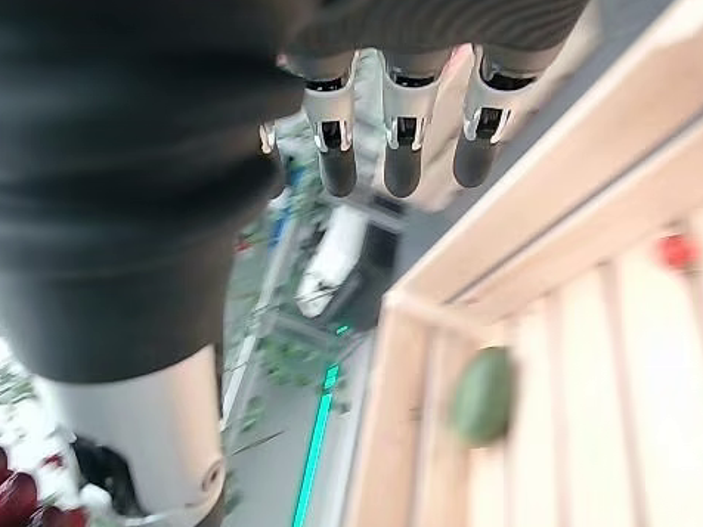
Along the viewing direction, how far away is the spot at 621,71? 29.2 cm
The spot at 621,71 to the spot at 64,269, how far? 32.5 cm
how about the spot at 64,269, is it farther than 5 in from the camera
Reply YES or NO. NO
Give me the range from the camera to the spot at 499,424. 44.3 cm
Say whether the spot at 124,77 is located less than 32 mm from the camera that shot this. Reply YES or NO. NO
